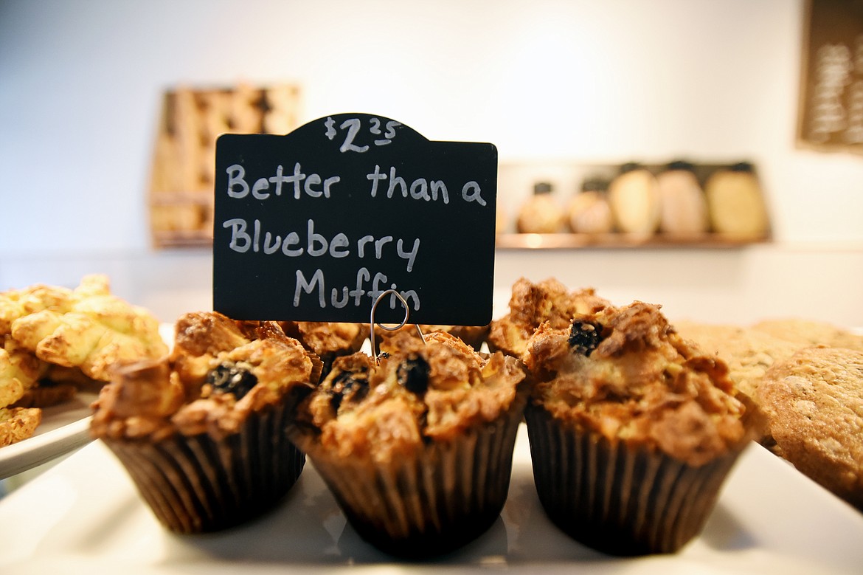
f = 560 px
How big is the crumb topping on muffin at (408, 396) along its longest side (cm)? 7.5
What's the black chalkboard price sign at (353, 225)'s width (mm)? 105
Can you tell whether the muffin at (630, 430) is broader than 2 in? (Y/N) Y.
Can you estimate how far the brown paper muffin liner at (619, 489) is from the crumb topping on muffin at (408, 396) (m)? 0.073
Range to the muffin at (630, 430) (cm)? 17.4
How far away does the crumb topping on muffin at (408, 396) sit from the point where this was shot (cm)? 18.2
